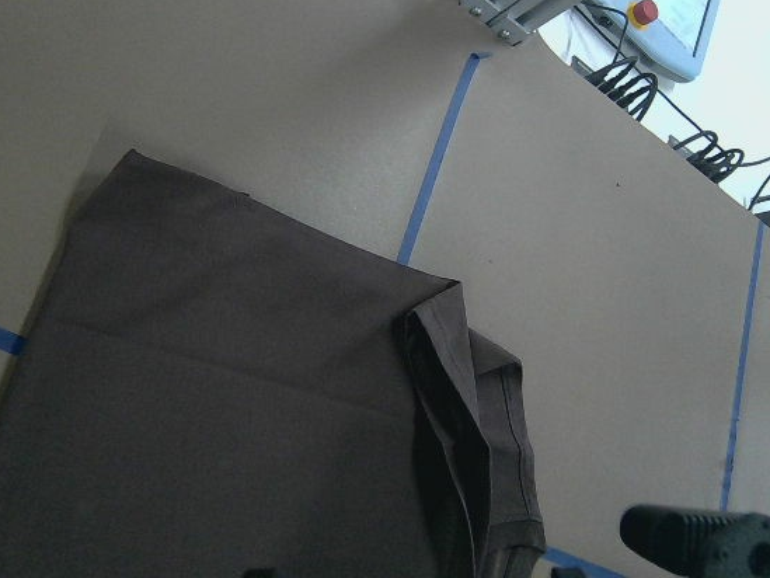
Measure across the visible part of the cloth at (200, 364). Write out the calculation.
Physical size ≈ 34.2 cm
Opposite edges: (18, 364), (519, 364)
Apparent size = 519 - 18 = 501 px
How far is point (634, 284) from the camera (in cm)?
59.6
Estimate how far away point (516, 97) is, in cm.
56.1
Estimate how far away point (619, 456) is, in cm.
54.7
